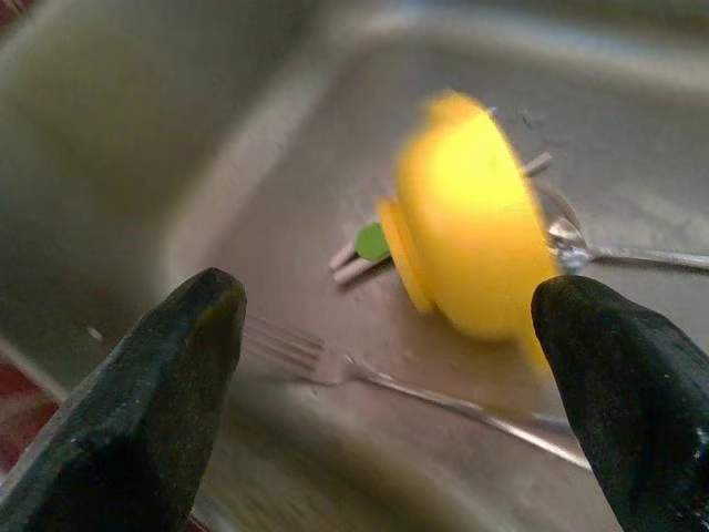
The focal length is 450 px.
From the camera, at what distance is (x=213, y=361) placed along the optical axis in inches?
3.14

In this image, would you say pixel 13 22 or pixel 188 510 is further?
pixel 13 22

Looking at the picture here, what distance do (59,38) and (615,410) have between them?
0.249 m

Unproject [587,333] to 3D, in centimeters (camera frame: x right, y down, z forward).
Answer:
(4.1, 1.3, 7.9)

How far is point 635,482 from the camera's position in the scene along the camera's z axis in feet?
0.219

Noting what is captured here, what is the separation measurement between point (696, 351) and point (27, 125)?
0.247 metres

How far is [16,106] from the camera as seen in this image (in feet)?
0.631

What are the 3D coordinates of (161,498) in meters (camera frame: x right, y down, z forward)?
(-0.027, 0.034, 0.063)

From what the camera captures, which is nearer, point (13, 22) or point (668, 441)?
point (668, 441)

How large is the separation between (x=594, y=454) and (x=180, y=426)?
70mm

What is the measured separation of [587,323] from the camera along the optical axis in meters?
0.079

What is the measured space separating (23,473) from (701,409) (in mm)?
85

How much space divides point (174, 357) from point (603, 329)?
2.71 inches

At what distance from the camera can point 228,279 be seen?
0.095m

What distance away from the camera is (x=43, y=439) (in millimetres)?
57

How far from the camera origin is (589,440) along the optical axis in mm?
79

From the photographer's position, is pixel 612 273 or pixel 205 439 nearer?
pixel 205 439

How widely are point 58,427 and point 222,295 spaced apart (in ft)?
0.115

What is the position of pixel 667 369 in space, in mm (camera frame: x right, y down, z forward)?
(44, 15, 62)

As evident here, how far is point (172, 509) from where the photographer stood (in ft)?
0.217

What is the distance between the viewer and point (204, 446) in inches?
3.04
